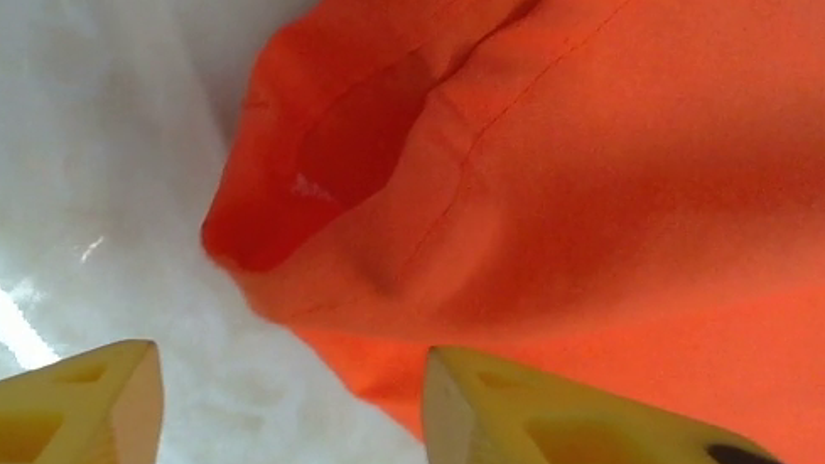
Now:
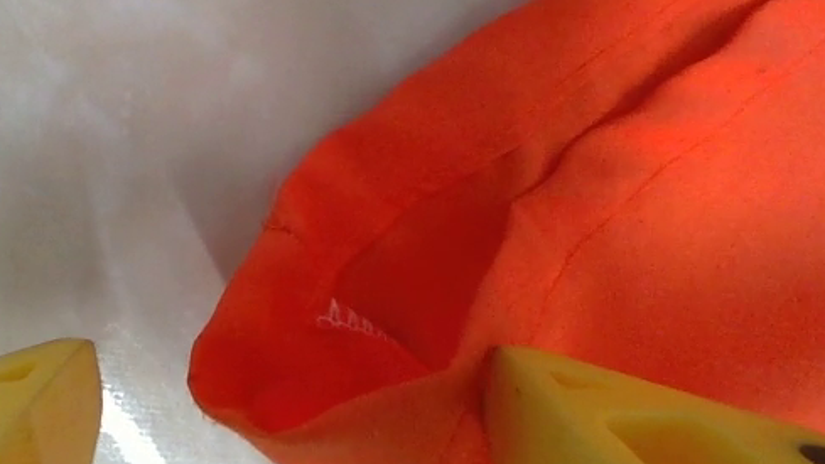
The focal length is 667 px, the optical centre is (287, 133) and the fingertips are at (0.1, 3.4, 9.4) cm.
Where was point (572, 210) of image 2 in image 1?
[479, 96]
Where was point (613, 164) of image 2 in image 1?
[508, 63]
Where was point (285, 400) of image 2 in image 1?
[262, 246]
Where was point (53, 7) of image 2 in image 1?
out of view
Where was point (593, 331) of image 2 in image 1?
[497, 203]
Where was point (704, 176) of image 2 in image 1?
[586, 71]
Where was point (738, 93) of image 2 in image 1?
[609, 1]
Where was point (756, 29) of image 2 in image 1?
out of view
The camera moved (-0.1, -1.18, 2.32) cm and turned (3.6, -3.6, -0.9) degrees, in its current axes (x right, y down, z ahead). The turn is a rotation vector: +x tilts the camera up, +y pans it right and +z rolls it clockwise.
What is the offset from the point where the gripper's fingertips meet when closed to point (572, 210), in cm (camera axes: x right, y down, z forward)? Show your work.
In image 1: (479, 96)
Lens distortion: small
With the camera's turn undone = (479, 96) rotated by (-3.6, 3.6, 0.9) degrees = (525, 141)
Disparity in y = 141 - 210 = -69 px
Pixels from centre = 141 - 133 = 8 px
Depth = (focal length * move down - pixels from centre * move ahead) / disparity = (667 * (-1.18) - 8 * 2.32) / (-69) = (-787.06 - 18.56) / (-69) = -805.62 / (-69) = 11.7 cm
Right of the camera = (x - centre x) * depth / focal length = (572 - 287) * 11.7 / 667 = 5.0 cm
Down from the camera = (y - centre y) * depth / focal length = (210 - 133) * 11.7 / 667 = 1.4 cm
Offset = (right, down, depth) - fingertips = (5.0, 1.4, 11.7) - (0.1, 3.4, 9.4) = (4.9, -2.0, 2.3) cm
Between the fingers? no
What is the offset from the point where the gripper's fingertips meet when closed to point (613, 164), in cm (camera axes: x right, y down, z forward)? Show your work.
In image 1: (508, 63)
Lens distortion: small
With the camera's turn undone = (508, 63) rotated by (-3.6, 3.6, 0.9) degrees = (555, 108)
Disparity in x = 555 - 613 = -58 px
Pixels from centre = 555 - 287 = 268 px
Depth = (focal length * move right - pixels from centre * move ahead) / disparity = (667 * (-0.1) - 268 * 2.32) / (-58) = (-66.7 - 621.76) / (-58) = -688.46 / (-58) = 11.9 cm
Right of the camera = (x - centre x) * depth / focal length = (613 - 287) * 11.9 / 667 = 5.8 cm
Down from the camera = (y - centre y) * depth / focal length = (164 - 133) * 11.9 / 667 = 0.6 cm
Offset = (right, down, depth) - fingertips = (5.8, 0.6, 11.9) - (0.1, 3.4, 9.4) = (5.7, -2.8, 2.5) cm
Between the fingers? no
